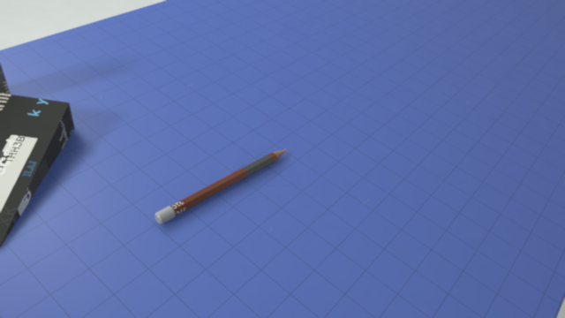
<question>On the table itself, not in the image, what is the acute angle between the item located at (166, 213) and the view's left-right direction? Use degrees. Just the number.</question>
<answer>43</answer>
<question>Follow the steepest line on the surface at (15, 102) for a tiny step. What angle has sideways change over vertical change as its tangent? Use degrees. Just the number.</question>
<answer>79</answer>
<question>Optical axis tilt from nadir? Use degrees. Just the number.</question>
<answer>48</answer>
